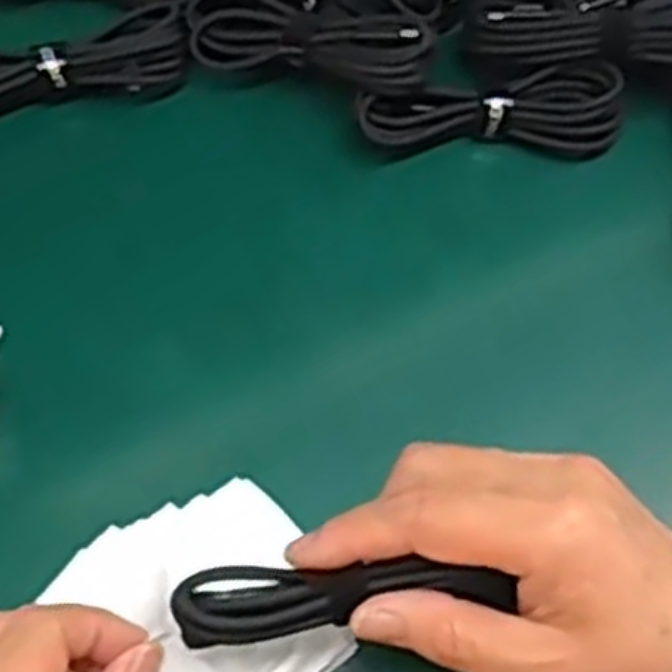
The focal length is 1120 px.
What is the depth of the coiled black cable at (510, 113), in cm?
47.5
